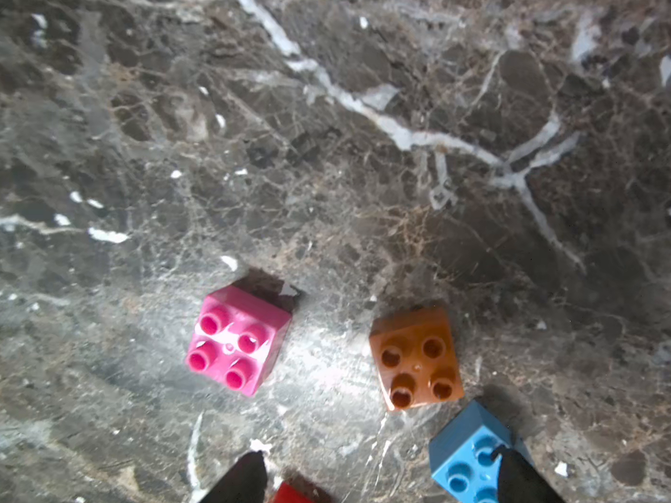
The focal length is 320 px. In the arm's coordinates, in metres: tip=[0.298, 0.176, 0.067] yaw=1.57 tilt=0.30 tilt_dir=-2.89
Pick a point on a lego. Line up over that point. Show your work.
Lego: at (241, 327)
Going straight down, the gripper lands at: (383, 405)
Error right in the image ≈ -0.058 m
Error up in the image ≈ 0.028 m
Image right, in the arm's axes = (cos(yaw), sin(yaw)) = (cos(1.57), sin(1.57)) = (0.001, 1.000)
Image up, in the arm's axes = (-sin(yaw), cos(yaw)) = (-1.000, 0.001)
Move = error right × image right + error up × image up = -0.058 × (0.001, 1.000) + 0.028 × (-1.000, 0.001) = (-0.028, -0.058) m
Goal = tip + move = (0.298, 0.176) + (-0.028, -0.058) = (0.270, 0.118) m
Distance to move = √((-0.028)² + (-0.058)²) = 0.064 m
Lined up already (within 0.02 m)? 0.064 ≥ 0.02, so no
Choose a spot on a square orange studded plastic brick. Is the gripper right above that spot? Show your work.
Square orange studded plastic brick: at (409, 337)
Going straight down, the gripper lands at: (383, 405)
Error right in the image ≈ 0.010 m
Error up in the image ≈ 0.026 m
Image right, in the arm's axes = (cos(yaw), sin(yaw)) = (cos(1.57), sin(1.57)) = (0.001, 1.000)
Image up, in the arm's axes = (-sin(yaw), cos(yaw)) = (-1.000, 0.001)
Move = error right × image right + error up × image up = 0.010 × (0.001, 1.000) + 0.026 × (-1.000, 0.001) = (-0.026, 0.010) m
Goal = tip + move = (0.298, 0.176) + (-0.026, 0.010) = (0.272, 0.186) m
Distance to move = √((-0.026)² + 0.010²) = 0.028 m
Lined up (within 0.02 m)? 0.028 ≥ 0.02, so no
